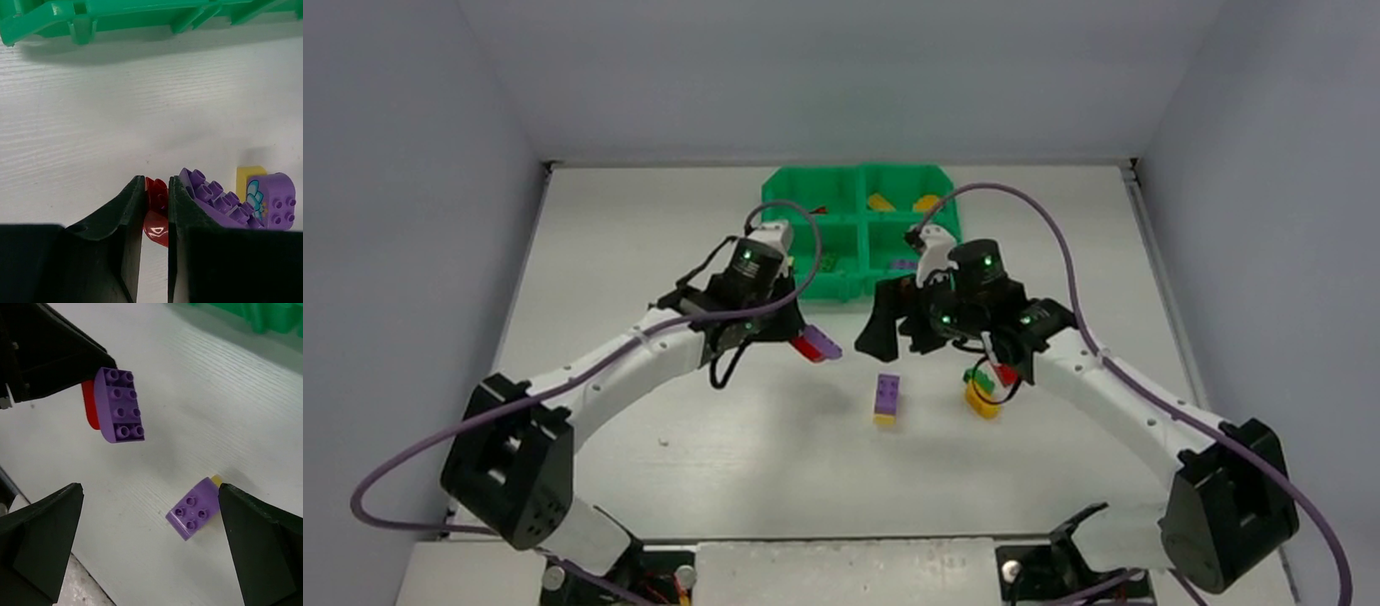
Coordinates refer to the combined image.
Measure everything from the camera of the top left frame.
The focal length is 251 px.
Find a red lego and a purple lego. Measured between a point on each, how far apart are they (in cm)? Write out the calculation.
Red lego: pixel (156, 210), depth ≈ 13.3 cm
Purple lego: pixel (217, 198), depth ≈ 15.0 cm
Difference across the image ≈ 3.6 cm
Depth difference = 15.0 - 13.3 = 1.7 cm
Straight-line distance = √(difference across the image² + depth difference²) = √(3.6² + 1.7²) = 4.0 cm
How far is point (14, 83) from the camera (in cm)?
21.0
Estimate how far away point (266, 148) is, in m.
0.296
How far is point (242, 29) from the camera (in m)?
0.263
